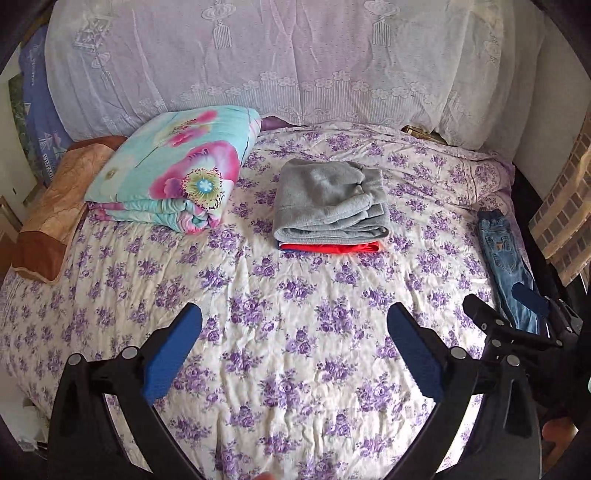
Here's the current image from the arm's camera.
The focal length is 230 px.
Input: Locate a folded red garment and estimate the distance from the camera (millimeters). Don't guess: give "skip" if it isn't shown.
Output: (332, 248), 454 millimetres
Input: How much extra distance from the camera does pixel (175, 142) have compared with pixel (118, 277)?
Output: about 112 millimetres
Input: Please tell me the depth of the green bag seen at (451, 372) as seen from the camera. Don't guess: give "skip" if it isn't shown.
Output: skip
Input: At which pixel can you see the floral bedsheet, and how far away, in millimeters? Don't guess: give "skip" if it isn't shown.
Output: (281, 307), 392 millimetres
